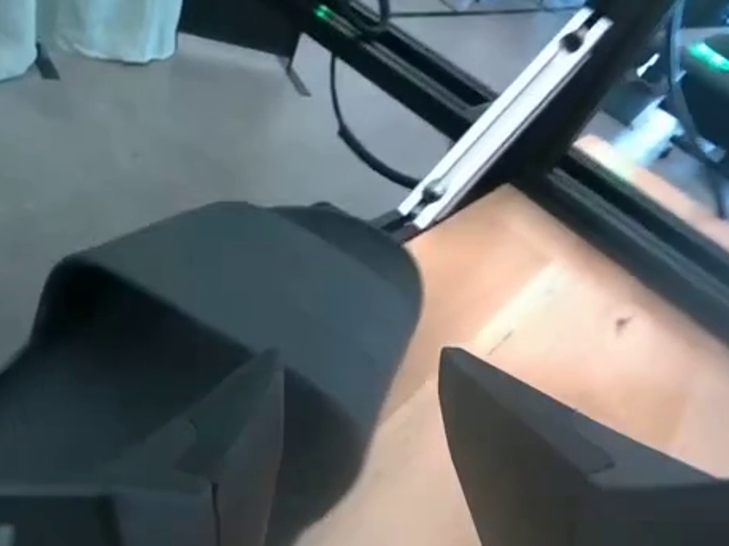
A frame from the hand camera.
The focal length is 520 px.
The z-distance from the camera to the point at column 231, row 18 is 209.7 centimetres.
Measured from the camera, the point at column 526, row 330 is 25.0 centimetres away.
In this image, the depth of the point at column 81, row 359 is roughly 12.6 centimetres.
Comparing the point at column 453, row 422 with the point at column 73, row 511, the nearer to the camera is the point at column 73, row 511.
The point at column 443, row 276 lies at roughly 25.5 centimetres from the camera.
